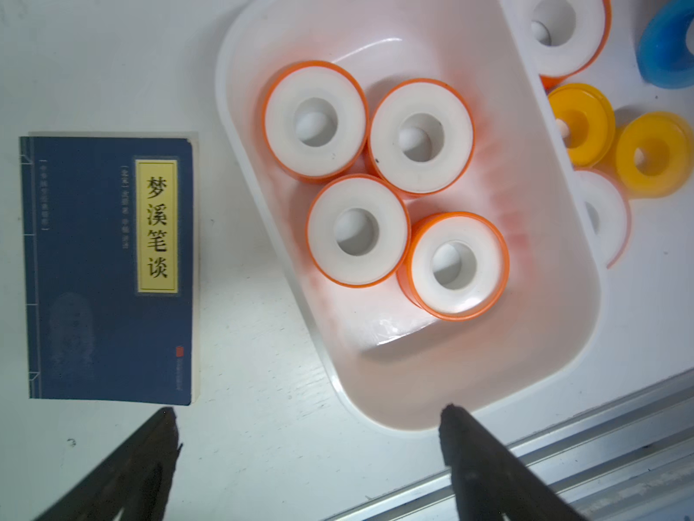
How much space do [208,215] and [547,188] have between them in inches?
8.63

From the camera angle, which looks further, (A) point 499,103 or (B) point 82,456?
(B) point 82,456

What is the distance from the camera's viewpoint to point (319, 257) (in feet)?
0.65

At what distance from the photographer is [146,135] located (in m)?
0.20

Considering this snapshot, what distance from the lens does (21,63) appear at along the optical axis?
0.19 meters

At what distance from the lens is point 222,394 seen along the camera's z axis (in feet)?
0.73

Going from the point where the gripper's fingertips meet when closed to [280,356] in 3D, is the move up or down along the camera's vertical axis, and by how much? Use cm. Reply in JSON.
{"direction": "down", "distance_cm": 2.1}

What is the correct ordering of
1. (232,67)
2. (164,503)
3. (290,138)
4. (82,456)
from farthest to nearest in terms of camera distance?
(82,456)
(290,138)
(232,67)
(164,503)

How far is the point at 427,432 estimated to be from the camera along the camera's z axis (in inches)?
6.55

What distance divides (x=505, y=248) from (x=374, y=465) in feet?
0.61

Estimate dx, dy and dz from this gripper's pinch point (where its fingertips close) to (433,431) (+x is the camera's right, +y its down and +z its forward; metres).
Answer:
(0.056, 0.039, 0.072)

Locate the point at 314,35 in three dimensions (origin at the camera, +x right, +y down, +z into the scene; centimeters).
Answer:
(-2.2, -13.8, 18.9)

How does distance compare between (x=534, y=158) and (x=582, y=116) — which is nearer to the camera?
(x=534, y=158)

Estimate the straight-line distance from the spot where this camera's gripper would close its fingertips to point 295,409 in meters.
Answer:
0.15

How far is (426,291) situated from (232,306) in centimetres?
14.5

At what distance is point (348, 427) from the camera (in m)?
0.23

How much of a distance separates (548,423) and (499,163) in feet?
0.65

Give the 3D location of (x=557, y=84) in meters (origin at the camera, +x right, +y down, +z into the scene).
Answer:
(0.148, -0.118, 0.223)

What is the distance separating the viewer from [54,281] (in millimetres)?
196

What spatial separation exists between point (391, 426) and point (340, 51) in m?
0.23

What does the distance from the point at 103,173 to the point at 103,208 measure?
0.02 meters

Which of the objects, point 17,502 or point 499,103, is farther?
point 17,502

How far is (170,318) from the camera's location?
8.05 inches

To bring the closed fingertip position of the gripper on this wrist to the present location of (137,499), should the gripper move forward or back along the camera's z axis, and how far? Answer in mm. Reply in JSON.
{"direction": "back", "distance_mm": 24}

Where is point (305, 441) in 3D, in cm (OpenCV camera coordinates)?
(-3.4, 13.6, 23.2)

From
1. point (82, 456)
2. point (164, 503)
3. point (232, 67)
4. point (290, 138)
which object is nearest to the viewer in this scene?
point (164, 503)

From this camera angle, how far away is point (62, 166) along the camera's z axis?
193mm
